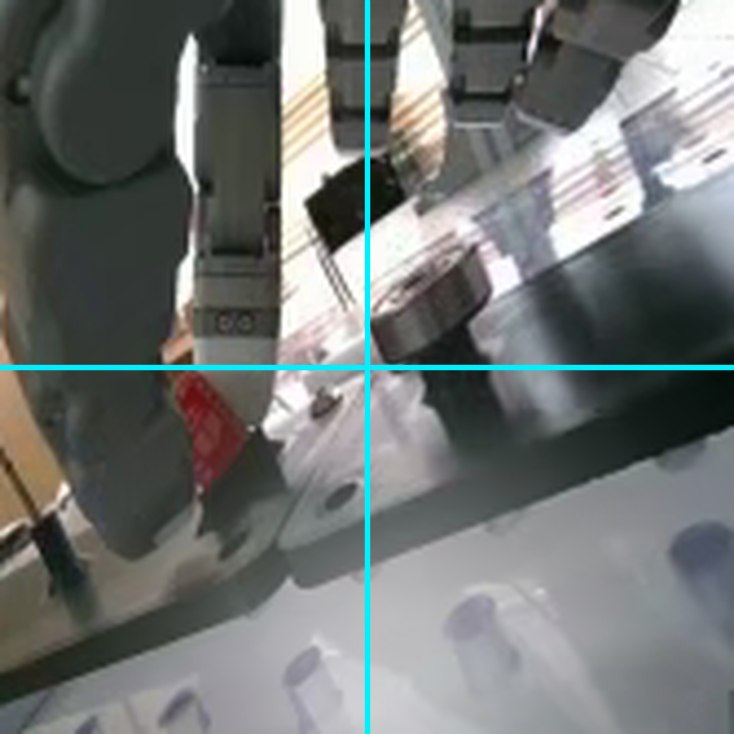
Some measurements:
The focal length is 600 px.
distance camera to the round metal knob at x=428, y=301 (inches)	4.2
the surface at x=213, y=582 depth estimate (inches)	4.3
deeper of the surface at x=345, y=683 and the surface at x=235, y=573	surface at x=235, y=573
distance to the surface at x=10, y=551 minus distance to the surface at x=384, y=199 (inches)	-68.6
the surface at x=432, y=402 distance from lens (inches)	4.6
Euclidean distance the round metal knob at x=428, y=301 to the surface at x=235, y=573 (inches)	2.0
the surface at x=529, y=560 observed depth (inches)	3.1
